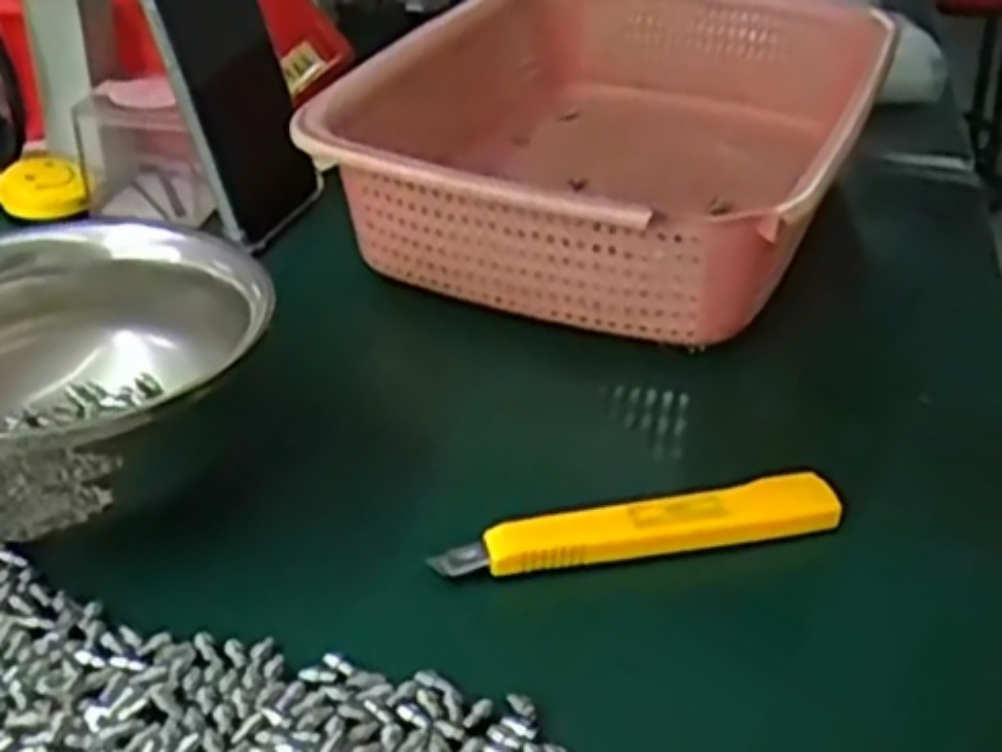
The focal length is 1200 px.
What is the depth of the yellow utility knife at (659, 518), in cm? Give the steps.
Edge pixels: (429, 567), (840, 497)
True size across the view ≈ 13.0 cm
Size in the image = √((840 - 429)² + (567 - 497)²) = 417 px
Depth = focal length × true size / size in the image = 1200 × 13.0 / 417 = 37.4 cm
